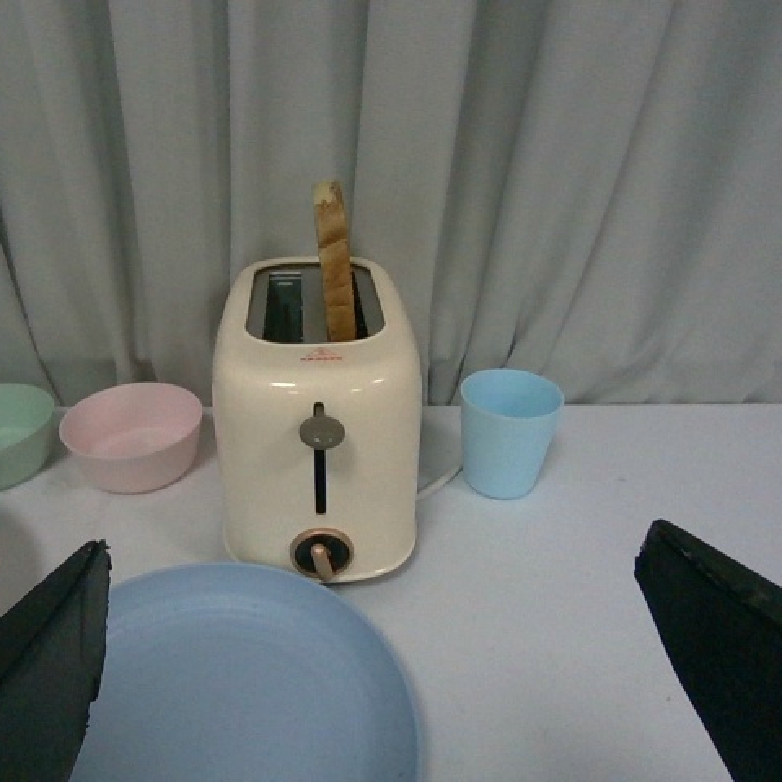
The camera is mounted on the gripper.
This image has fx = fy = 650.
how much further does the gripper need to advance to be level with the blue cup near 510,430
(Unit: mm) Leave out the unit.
315

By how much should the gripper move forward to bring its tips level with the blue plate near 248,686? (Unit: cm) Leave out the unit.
15.7

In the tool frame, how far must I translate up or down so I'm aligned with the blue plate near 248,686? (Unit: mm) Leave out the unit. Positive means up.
-252

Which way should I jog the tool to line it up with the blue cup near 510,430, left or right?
right

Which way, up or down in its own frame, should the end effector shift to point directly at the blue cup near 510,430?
down

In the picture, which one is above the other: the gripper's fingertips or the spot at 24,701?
the gripper's fingertips

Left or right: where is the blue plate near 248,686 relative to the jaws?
left

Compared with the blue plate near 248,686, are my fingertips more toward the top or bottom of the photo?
top

